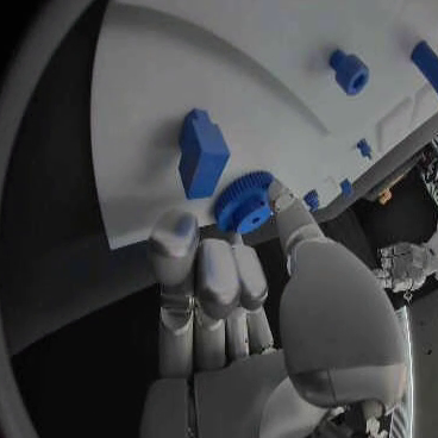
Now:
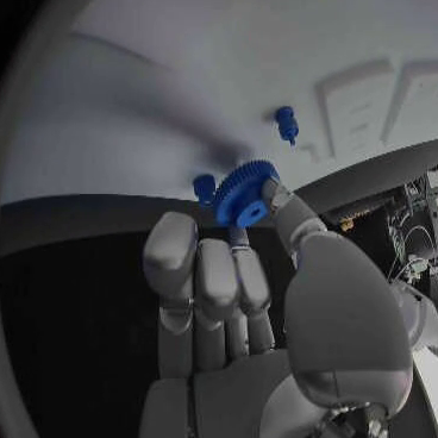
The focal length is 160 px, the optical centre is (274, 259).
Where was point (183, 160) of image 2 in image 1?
[307, 182]
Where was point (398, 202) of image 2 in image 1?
[428, 157]
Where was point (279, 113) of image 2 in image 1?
[359, 144]
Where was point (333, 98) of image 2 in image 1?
[386, 128]
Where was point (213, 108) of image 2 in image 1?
[333, 151]
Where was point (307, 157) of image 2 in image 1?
[366, 158]
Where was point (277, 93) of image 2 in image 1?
[360, 135]
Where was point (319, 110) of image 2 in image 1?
[376, 133]
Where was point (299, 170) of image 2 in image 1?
[359, 168]
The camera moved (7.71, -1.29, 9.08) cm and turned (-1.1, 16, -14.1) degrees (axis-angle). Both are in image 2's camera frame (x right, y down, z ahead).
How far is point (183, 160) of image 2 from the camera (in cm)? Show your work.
Same point in image 1: (307, 182)
Lens distortion: too large to triangulate
Depth by eye ≈ 10.5 cm
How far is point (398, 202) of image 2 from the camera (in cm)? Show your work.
Same point in image 1: (428, 157)
Lens distortion: too large to triangulate
Depth by eye ≈ 109.2 cm
